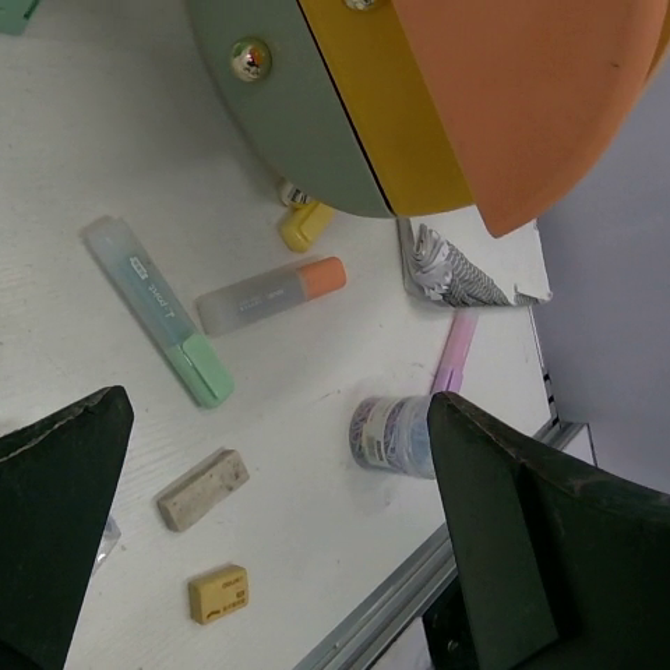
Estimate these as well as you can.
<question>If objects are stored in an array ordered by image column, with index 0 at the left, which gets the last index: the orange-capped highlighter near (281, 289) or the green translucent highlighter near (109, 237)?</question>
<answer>the orange-capped highlighter</answer>
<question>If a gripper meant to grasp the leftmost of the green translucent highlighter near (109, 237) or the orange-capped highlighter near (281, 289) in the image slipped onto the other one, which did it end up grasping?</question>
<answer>the orange-capped highlighter</answer>
